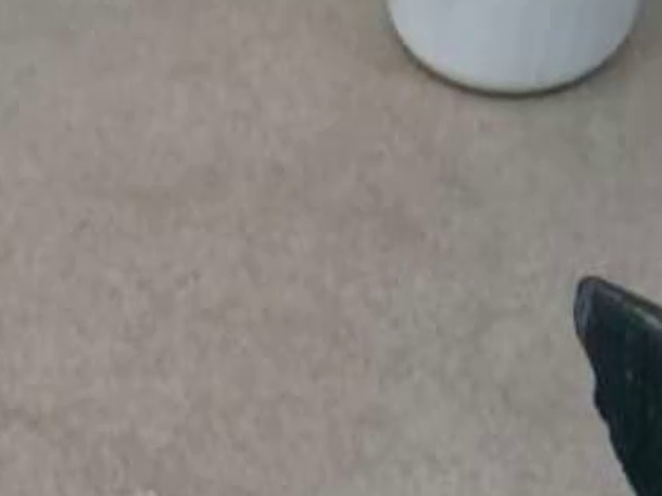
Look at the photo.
How much distance separates the camera from pixel [441, 323]? Looks like 0.507 m.
distance camera pixel [296, 16] Roughly 0.720 m from the viewpoint.
Which of pixel [319, 172] and pixel [221, 51] is at the front, depth-wise? Pixel [319, 172] is nearer.
